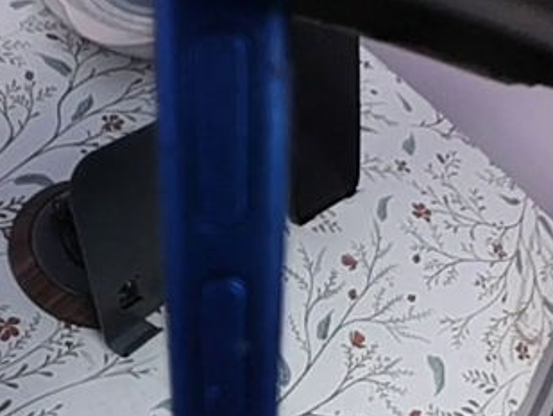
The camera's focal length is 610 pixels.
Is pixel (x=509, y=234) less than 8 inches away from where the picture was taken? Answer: No.
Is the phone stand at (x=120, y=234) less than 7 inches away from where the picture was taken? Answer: No.
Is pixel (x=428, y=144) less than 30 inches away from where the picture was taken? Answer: Yes.
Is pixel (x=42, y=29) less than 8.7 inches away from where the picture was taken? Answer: No.
